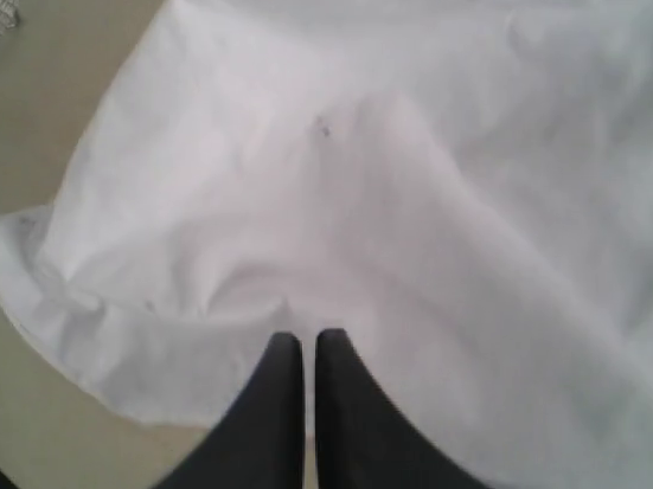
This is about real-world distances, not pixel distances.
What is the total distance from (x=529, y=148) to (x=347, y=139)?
3.27 inches

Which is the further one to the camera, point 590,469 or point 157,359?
point 157,359

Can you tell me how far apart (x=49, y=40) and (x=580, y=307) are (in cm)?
35.6

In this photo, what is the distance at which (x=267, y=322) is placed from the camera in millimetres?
291

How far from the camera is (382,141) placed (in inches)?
10.81

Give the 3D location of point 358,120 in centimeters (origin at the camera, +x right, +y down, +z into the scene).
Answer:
(1.5, -6.0, 28.1)

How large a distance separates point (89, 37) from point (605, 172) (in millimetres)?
309

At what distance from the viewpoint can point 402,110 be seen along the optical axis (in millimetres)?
272

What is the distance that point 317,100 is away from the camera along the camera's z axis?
292 mm

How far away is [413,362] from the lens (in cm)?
26.0

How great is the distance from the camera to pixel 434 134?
26.4cm

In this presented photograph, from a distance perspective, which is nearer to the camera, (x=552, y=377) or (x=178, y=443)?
(x=552, y=377)

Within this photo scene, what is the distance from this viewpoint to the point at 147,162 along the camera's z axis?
0.272 m

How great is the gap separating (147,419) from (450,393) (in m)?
0.164

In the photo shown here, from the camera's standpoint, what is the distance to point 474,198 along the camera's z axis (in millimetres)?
254

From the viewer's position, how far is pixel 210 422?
0.297 m

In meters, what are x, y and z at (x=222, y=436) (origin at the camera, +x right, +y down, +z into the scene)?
(-0.014, 0.025, 0.079)

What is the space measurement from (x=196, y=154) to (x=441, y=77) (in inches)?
4.77

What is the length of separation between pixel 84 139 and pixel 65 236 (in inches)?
1.91

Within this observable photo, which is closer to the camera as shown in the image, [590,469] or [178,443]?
[590,469]

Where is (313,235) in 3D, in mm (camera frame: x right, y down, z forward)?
(-6, -5, 286)
